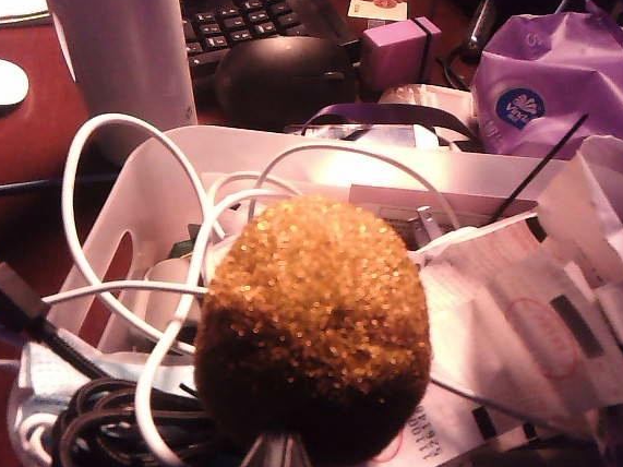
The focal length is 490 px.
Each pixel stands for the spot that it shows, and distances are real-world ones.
distance the spot at (476, 275) and the spot at (525, 342)
Answer:
~1.7 in
Of the two, the spot at (525, 342) and the spot at (400, 336), which one is farther back?
Answer:
the spot at (525, 342)
Which is more close to camera, the spot at (371, 168) or the spot at (30, 428)?
Answer:
the spot at (30, 428)
How far back from the lens is the spot at (105, 402)?
Answer:
~5.4 in
